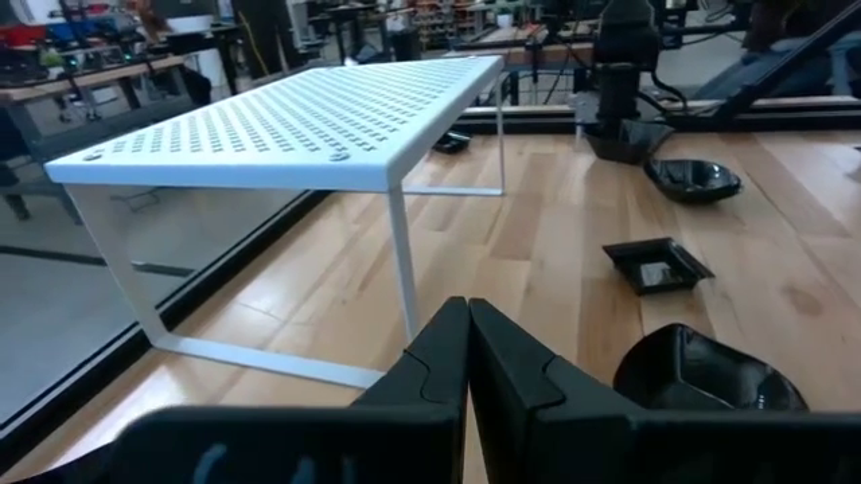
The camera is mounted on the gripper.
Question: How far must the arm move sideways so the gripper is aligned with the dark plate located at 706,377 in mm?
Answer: right by 139 mm

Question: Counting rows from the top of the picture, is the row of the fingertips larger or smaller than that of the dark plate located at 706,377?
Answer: smaller

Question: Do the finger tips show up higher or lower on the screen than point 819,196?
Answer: lower

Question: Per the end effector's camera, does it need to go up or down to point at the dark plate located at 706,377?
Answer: down

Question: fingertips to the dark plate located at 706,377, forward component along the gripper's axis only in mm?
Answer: 102 mm

